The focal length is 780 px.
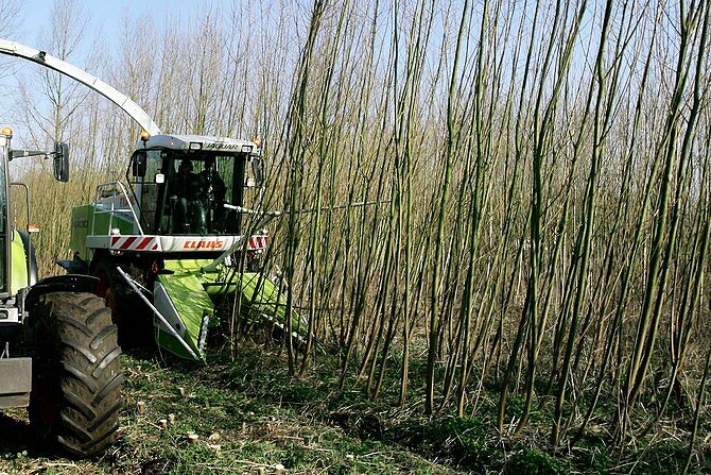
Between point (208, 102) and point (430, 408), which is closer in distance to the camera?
point (430, 408)

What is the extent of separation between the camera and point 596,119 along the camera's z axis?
13.1 ft

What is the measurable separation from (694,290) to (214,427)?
2.78 metres

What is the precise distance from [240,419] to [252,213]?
2413 mm

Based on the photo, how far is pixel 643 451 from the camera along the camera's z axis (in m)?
3.97

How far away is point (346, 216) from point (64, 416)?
262cm

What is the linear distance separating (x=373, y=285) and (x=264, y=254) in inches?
44.6

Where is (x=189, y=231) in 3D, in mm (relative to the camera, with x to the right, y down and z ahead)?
(-1703, -65, 7818)

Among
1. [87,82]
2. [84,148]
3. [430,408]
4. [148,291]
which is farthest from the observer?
[84,148]

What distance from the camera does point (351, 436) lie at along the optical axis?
476cm

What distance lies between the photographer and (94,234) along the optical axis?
345 inches

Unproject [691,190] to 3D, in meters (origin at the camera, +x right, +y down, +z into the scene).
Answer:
(1.89, -0.26, 4.59)

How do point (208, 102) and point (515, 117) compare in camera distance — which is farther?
point (208, 102)

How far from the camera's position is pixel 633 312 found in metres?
6.00

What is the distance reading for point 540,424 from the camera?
4.56 m

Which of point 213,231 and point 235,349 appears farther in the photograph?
point 213,231

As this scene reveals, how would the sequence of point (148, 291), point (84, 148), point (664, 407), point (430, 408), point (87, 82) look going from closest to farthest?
1. point (664, 407)
2. point (430, 408)
3. point (148, 291)
4. point (87, 82)
5. point (84, 148)

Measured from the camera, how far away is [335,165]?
5899mm

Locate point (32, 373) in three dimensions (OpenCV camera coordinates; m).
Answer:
(-1.68, 0.71, 3.88)

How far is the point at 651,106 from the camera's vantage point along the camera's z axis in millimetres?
4959

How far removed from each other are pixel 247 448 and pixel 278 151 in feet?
9.66

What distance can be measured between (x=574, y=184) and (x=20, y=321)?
349 centimetres

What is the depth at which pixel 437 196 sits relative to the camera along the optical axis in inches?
212
